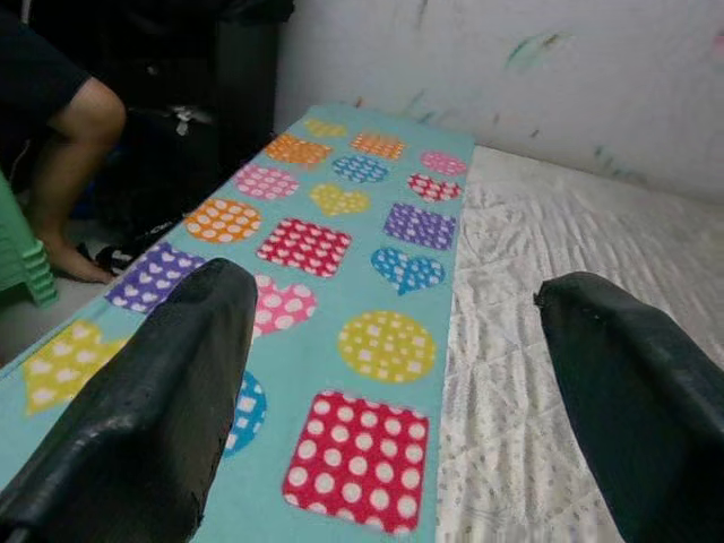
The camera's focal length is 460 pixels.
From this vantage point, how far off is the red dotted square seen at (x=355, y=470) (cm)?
That's 47 centimetres.
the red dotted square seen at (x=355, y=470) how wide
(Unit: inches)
The red dotted square seen at (x=355, y=470): about 5 inches.
